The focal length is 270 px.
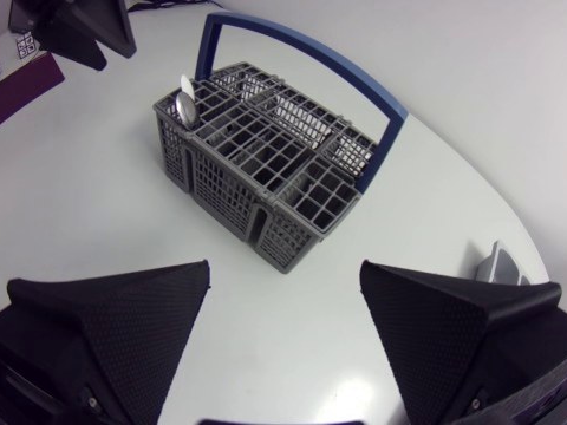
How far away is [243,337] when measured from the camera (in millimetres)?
265

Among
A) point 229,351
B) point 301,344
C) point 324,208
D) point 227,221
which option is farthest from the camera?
point 227,221

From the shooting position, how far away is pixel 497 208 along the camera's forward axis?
19.91 inches

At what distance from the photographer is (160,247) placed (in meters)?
0.291

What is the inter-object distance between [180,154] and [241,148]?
87mm

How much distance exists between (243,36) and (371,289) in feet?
2.379

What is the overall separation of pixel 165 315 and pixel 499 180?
30.44 inches

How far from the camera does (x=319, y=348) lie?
0.905 feet

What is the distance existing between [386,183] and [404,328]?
39.8 centimetres

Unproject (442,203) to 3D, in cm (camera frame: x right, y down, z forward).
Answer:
(30.3, -1.4, 45.0)

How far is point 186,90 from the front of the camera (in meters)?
0.228

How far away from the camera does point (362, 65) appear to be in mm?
605

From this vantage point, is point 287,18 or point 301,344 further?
point 287,18

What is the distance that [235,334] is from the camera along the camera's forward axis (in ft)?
0.867

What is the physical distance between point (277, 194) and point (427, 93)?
55.2 centimetres

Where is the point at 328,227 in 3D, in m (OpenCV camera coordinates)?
(0.036, 0.012, 0.214)

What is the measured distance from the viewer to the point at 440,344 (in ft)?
0.176

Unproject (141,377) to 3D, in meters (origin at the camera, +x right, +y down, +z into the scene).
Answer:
(-0.038, 0.044, 0.054)

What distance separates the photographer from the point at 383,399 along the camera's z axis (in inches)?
10.01

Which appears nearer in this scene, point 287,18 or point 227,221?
point 227,221

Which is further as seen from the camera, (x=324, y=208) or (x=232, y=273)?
(x=232, y=273)

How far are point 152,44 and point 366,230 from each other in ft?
2.066

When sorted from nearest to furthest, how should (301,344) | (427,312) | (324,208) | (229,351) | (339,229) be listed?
1. (427,312)
2. (324,208)
3. (229,351)
4. (301,344)
5. (339,229)
